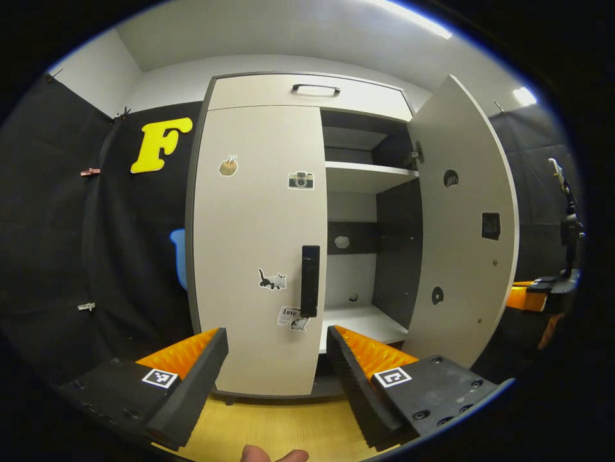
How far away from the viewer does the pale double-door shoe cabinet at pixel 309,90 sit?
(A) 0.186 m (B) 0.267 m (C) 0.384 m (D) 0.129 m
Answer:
(C)
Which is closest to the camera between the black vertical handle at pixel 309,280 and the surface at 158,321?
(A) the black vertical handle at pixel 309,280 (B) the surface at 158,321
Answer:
(A)
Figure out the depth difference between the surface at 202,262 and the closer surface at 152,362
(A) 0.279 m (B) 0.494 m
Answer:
(A)
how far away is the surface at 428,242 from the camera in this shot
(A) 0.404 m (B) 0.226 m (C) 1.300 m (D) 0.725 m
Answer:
(A)
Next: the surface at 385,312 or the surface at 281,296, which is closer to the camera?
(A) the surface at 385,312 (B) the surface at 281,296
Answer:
(B)
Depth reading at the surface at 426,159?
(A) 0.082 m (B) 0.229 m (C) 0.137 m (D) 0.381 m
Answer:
(D)
